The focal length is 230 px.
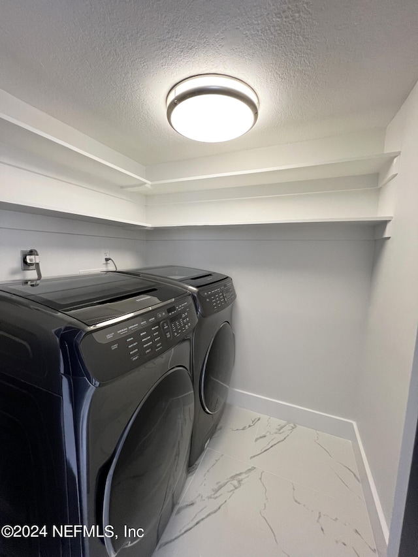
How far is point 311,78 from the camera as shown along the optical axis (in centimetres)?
104

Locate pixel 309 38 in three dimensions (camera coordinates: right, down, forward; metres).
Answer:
(0.36, -0.87, 0.84)

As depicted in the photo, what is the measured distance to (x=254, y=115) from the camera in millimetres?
1146

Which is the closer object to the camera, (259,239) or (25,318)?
(25,318)

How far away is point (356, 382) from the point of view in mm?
1742

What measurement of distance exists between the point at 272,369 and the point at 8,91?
2.45 meters

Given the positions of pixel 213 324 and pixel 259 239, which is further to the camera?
pixel 259 239

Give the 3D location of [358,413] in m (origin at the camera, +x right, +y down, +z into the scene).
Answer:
(1.09, 0.98, 1.70)

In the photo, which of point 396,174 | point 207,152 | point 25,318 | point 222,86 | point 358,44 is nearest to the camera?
point 25,318

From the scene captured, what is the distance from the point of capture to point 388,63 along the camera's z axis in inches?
37.1

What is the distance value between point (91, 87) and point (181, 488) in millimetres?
2076

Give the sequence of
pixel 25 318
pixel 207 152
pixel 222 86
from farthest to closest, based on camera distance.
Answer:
1. pixel 207 152
2. pixel 222 86
3. pixel 25 318

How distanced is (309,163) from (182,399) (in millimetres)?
1430

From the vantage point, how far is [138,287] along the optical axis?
3.78ft

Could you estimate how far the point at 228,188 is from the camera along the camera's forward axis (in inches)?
75.7

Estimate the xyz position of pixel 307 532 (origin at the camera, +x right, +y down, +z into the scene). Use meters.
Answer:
(0.50, 1.28, 1.18)

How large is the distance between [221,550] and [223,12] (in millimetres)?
2178

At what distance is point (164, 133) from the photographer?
1.54 meters

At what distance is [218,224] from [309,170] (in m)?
0.66

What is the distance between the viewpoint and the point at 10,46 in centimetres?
91

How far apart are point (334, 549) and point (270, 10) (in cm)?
223

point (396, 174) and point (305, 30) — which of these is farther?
point (396, 174)

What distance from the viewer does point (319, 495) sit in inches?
53.9
